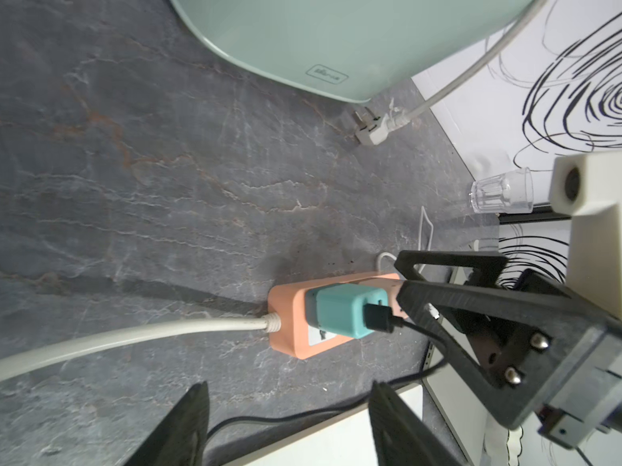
In the wrist camera image, what side-to-side and up-down translation aligns the tool tip with the loose white plug located at [376, 128]?
[a] 3.5 in to the right, then 2.4 in down
[b] 3.5 in to the left, then 2.4 in up
[c] 3.5 in to the left, then 2.4 in down
[d] 3.5 in to the right, then 2.4 in up
d
What is the separation between the fingertips and the salmon power strip located at [285, 327]?
[a] 4.2 in
[b] 2.6 in
[c] 0.9 in
[d] 1.5 in
a
What's the forward offset of the loose white plug located at [376, 128] from the fingertips along the tool axis?
[a] 29.4 in
[b] 53.2 in
[c] 16.3 in
[d] 9.0 in
d
